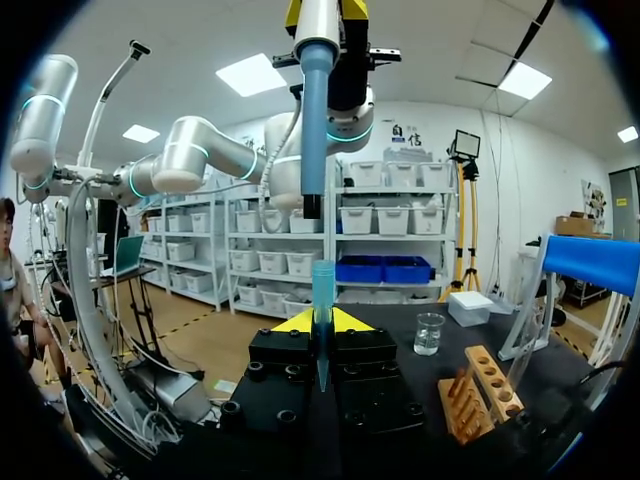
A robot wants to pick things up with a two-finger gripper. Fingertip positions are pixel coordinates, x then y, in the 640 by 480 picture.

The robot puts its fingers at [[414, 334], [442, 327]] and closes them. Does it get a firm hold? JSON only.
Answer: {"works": true}

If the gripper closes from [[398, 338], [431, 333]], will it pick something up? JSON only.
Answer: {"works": false, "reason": "finger_hits_object"}

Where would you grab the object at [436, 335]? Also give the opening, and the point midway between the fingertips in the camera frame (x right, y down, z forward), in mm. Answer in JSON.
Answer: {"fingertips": [[410, 328], [446, 332]], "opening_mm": 86, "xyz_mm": [231, 215, 391]}

